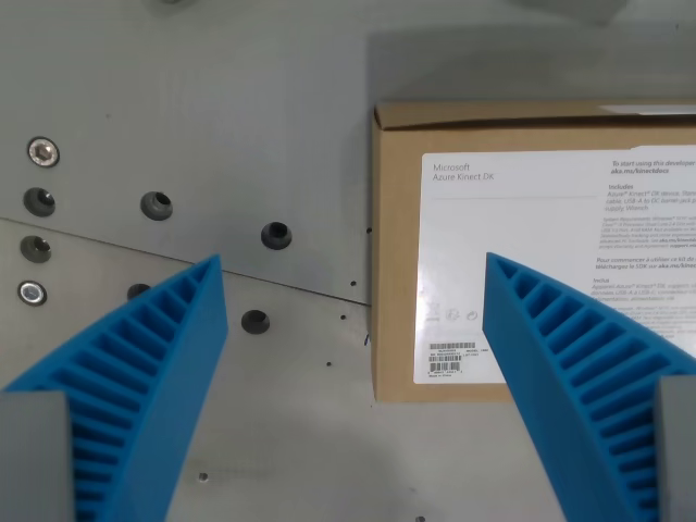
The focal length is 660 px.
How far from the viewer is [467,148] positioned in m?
0.305

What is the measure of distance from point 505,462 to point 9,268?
1.132 ft

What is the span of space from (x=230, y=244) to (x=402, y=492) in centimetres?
22.0

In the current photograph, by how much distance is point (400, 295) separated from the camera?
0.336 metres

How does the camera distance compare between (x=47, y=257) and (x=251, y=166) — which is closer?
(x=251, y=166)

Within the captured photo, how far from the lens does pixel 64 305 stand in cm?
40.8

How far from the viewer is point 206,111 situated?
1.172ft

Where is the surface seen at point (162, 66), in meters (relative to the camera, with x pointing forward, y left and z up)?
(0.347, 0.098, 0.109)

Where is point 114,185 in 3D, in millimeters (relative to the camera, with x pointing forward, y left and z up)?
(375, 133, 51)

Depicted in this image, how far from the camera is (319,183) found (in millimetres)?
374

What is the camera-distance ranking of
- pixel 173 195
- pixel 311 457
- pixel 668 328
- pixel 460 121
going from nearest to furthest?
1. pixel 460 121
2. pixel 668 328
3. pixel 173 195
4. pixel 311 457

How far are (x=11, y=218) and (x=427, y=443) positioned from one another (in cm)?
29.8

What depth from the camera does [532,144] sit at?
0.304m

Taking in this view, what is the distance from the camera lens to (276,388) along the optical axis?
435mm

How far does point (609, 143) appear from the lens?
30.4 centimetres

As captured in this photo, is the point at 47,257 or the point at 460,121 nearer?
the point at 460,121

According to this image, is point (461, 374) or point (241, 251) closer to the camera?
point (461, 374)

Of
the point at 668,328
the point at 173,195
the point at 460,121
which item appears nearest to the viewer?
the point at 460,121

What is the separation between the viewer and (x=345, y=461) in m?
0.461

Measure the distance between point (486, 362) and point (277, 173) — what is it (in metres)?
0.155

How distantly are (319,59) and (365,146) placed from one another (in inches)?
2.05

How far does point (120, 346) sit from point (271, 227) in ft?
0.904

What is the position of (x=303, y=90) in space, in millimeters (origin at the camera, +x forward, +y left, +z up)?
(352, 24, 99)
